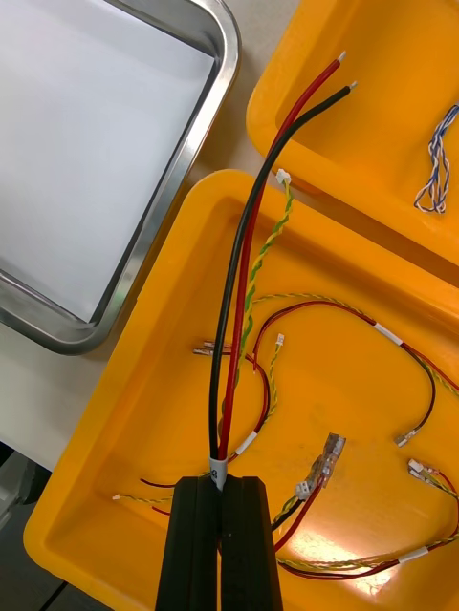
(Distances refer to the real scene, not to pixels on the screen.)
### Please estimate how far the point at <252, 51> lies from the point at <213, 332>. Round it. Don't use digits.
Eight inches.

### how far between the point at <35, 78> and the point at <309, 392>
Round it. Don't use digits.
Twelve inches.

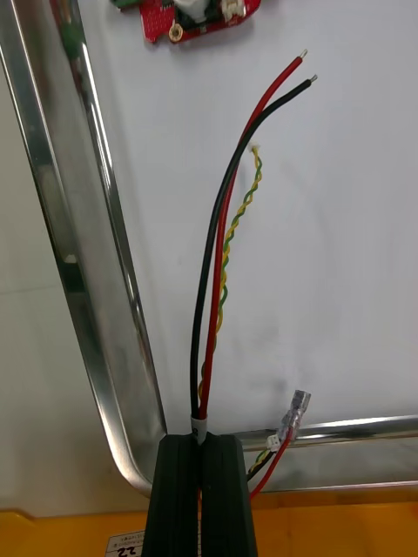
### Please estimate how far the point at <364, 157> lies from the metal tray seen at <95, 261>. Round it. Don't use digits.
Five inches.

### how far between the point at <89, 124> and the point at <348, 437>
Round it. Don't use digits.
Eight inches.

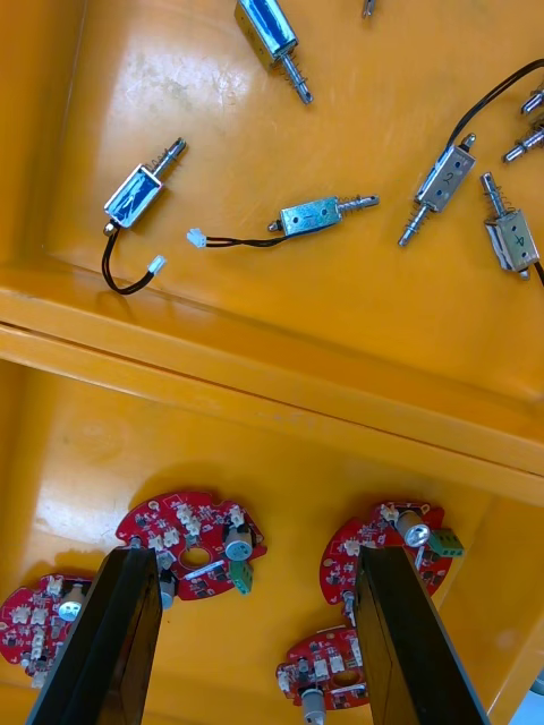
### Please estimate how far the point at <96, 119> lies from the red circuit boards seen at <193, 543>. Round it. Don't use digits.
Ten inches.

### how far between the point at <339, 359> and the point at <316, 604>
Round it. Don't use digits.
Seven inches.

